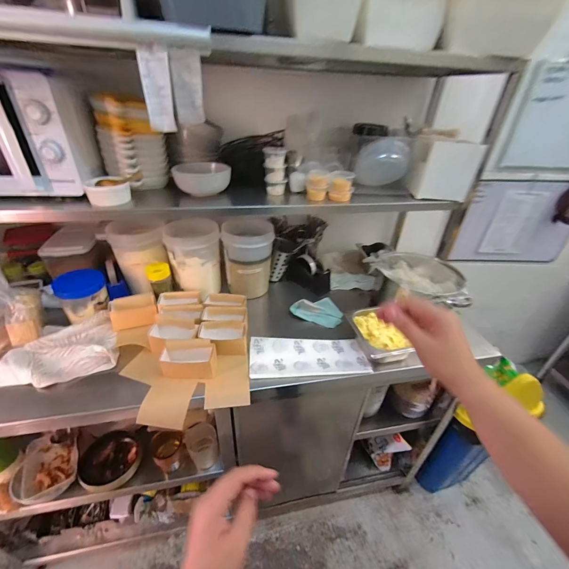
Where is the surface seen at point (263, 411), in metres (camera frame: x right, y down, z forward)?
(-0.098, 0.595, 1.330)

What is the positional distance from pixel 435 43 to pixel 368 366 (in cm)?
75.2

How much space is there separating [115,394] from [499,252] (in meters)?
1.783

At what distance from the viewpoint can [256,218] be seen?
2.845ft

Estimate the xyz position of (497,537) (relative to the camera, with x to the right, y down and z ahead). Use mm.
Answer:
(844, 1005, 1127)

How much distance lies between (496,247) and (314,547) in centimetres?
151.1

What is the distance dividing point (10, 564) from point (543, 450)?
1.506m

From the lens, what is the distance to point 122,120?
67.0cm

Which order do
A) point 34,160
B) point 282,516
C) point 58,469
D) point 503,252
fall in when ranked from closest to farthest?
1. point 34,160
2. point 58,469
3. point 282,516
4. point 503,252

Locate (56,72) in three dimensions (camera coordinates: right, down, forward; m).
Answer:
(-0.462, -0.430, 0.575)

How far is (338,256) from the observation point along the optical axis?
1.125 meters

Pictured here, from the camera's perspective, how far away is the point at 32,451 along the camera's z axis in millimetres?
800

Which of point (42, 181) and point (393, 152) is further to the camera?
point (393, 152)

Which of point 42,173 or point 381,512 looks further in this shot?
point 381,512

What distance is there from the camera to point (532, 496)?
1.044 ft

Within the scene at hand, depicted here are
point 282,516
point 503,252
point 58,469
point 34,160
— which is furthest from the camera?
point 503,252

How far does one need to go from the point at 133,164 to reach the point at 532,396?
1.482 m

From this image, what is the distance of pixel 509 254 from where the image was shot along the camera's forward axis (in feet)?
4.472

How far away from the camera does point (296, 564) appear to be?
1049 mm

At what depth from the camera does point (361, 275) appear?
1070 millimetres

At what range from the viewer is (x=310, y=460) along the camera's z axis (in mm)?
1269

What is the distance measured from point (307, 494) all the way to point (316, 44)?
1521 mm

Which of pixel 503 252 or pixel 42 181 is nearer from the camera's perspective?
pixel 42 181
